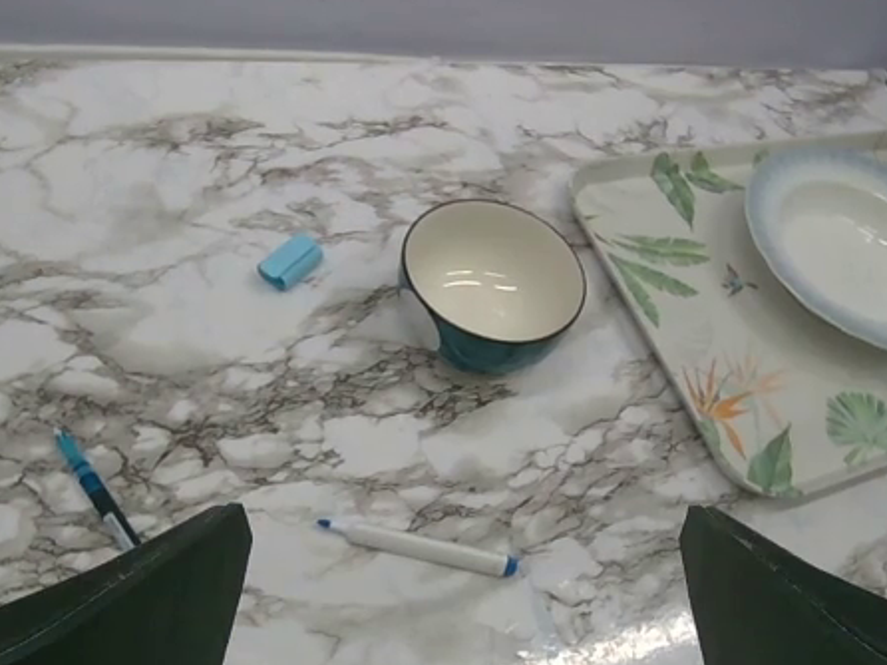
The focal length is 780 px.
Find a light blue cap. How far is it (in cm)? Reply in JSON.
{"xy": [299, 255], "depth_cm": 49.9}
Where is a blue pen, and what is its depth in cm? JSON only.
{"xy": [82, 468], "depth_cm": 40.3}
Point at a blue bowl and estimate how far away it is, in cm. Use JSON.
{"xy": [494, 285], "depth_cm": 51.2}
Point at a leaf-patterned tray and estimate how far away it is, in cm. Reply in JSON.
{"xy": [802, 409], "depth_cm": 55.4}
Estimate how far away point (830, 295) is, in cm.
60.3
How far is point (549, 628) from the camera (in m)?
0.432
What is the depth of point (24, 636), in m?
0.086
